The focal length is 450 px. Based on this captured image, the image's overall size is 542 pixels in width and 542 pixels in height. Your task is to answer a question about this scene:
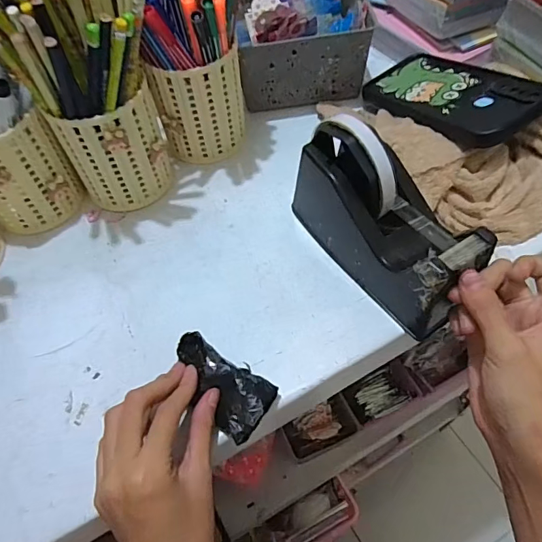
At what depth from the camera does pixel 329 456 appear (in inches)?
28.59

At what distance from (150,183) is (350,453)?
54.8 cm

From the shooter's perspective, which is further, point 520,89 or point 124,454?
point 520,89

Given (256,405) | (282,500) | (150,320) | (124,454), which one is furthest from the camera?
(282,500)

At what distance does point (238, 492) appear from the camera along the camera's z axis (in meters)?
0.690

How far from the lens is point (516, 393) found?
10.00 inches

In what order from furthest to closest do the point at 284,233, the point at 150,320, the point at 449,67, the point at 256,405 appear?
the point at 449,67, the point at 284,233, the point at 150,320, the point at 256,405

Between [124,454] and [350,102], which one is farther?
[350,102]

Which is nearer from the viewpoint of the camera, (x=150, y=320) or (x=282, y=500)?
(x=150, y=320)

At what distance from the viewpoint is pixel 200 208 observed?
408 millimetres

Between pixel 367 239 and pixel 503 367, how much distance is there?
4.55 inches

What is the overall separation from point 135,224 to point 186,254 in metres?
0.062

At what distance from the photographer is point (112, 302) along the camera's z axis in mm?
359

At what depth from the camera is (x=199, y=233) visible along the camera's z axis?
1.289 ft

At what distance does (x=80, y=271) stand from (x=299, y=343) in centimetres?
19.6

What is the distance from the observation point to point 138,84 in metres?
0.344

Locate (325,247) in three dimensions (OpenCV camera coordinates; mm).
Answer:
(45, -19, 371)

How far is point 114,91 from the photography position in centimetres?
32.0

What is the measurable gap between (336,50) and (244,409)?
1.116 ft

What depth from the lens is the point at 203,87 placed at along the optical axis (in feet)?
1.232

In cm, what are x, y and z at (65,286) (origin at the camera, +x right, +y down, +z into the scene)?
(-17.0, 1.3, 37.1)

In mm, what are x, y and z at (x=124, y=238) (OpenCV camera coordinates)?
(-129, -28, 395)

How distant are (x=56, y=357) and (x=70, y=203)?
148 mm
